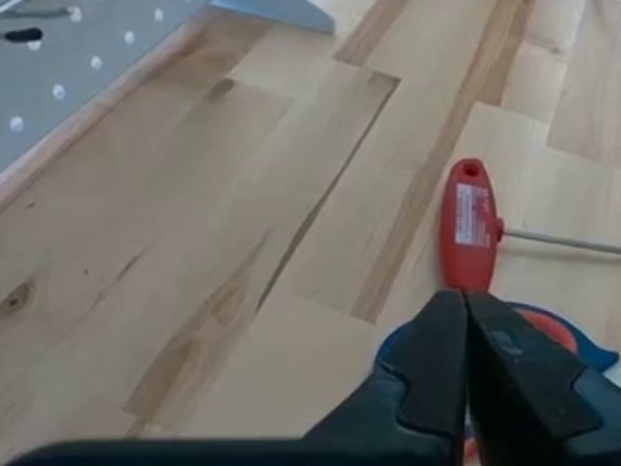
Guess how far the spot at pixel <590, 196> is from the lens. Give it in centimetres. 27.4 cm
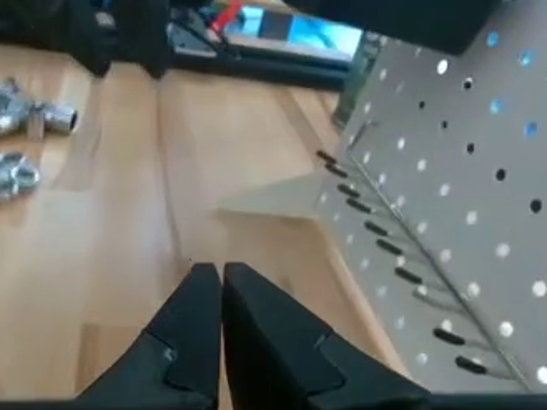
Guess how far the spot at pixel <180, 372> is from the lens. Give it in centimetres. 6.3 cm
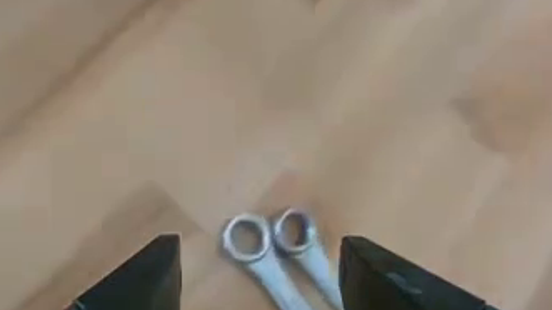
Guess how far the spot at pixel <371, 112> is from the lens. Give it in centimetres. 28.3 cm
